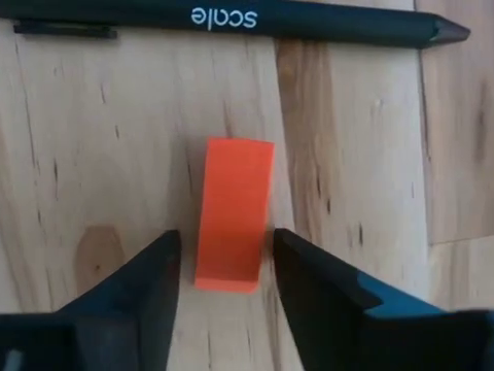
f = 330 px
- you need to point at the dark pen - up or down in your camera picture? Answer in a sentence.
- It's up.
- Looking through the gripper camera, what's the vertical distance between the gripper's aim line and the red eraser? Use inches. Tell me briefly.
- 0.6 inches up in the wrist view.
